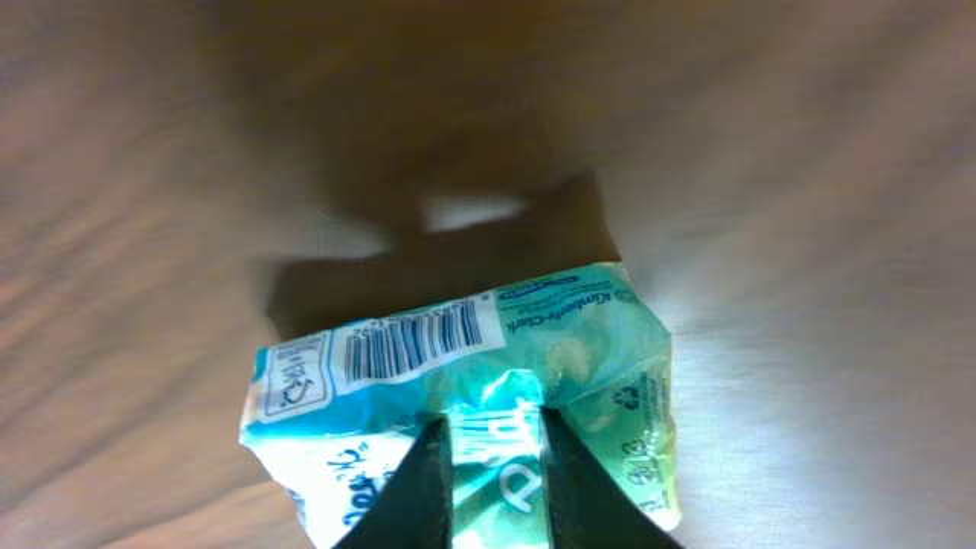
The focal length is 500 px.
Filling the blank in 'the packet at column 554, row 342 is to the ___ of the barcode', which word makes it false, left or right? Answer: left
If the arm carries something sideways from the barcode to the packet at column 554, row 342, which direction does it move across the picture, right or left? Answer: right
